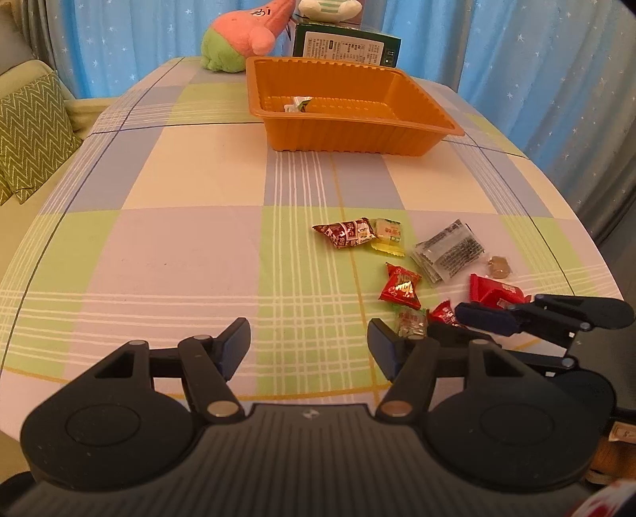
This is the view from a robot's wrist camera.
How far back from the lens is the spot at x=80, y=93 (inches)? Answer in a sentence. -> From where the picture was taken, the spot at x=80, y=93 is about 34.8 inches away.
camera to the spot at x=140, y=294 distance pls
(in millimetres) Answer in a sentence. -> From the lens, the spot at x=140, y=294 is about 199 millimetres away.
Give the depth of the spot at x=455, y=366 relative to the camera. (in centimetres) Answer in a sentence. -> The z-distance from the camera to the spot at x=455, y=366 is 8.4 centimetres.
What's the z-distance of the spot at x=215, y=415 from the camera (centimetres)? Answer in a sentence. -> From the lens, the spot at x=215, y=415 is about 5.7 centimetres away.
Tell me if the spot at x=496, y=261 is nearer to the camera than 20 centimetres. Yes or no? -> No
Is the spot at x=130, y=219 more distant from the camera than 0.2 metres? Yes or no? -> Yes
